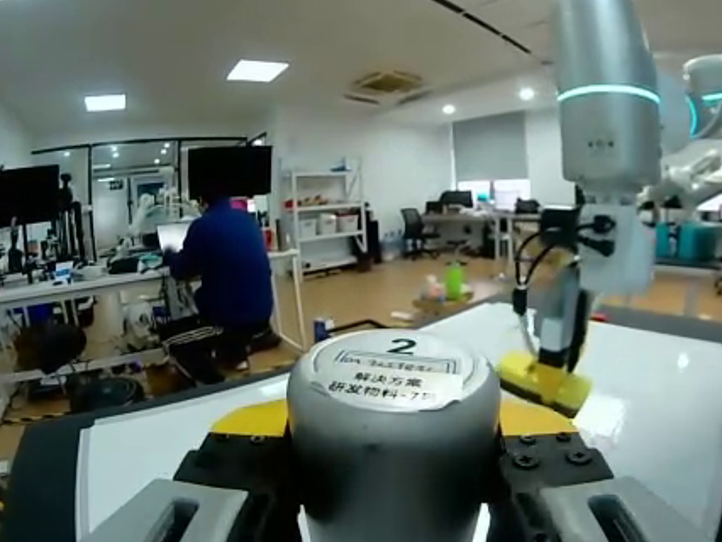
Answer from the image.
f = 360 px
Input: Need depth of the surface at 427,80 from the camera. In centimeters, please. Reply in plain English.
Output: The surface at 427,80 sits 413.9 cm from the camera.
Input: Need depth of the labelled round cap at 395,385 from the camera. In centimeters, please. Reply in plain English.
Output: The labelled round cap at 395,385 sits 7.5 cm from the camera.
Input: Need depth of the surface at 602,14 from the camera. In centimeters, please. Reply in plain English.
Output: The surface at 602,14 sits 18.5 cm from the camera.
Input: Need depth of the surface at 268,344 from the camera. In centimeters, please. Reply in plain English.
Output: The surface at 268,344 sits 270.4 cm from the camera.
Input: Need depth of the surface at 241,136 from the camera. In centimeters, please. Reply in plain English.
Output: The surface at 241,136 sits 557.1 cm from the camera.
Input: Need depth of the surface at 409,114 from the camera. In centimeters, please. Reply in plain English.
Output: The surface at 409,114 sits 545.4 cm from the camera.
